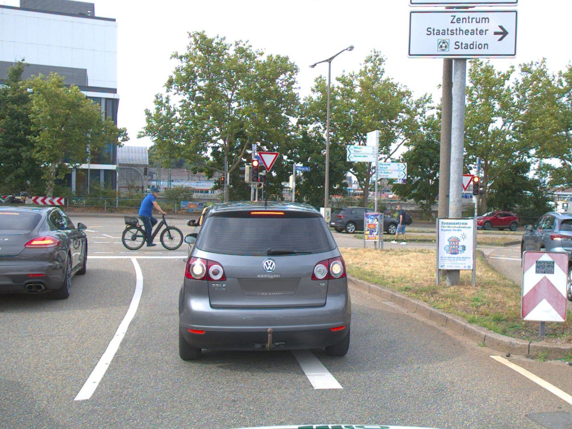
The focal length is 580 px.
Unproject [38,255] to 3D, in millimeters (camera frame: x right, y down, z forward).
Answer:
(-3501, 546, 8347)

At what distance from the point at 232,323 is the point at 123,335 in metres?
2.07

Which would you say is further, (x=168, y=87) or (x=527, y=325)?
(x=168, y=87)

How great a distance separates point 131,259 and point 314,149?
3338 centimetres

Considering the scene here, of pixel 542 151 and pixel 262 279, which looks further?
pixel 542 151

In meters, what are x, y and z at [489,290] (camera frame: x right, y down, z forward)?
(3.35, 1.19, 9.36)

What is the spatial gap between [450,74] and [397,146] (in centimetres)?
3771

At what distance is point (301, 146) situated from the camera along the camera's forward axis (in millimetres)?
46321

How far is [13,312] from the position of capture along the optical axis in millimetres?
8197

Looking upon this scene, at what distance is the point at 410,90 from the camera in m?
47.1

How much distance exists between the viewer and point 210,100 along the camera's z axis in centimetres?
4274

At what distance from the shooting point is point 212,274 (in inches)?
212

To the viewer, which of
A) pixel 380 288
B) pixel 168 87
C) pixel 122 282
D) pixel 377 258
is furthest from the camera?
pixel 168 87

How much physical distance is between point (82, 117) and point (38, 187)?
5891 millimetres

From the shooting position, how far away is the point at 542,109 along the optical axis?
4800 cm

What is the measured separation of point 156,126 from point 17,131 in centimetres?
943

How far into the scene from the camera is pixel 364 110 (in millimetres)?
44334

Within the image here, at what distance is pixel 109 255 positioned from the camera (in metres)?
16.4

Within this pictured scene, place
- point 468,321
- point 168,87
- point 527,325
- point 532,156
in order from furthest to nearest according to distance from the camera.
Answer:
point 532,156, point 168,87, point 468,321, point 527,325

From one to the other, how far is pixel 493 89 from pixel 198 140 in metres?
26.4

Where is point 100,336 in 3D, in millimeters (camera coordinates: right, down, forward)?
(-2136, 1344, 6798)

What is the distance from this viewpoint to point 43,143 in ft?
131

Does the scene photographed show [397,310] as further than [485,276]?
No
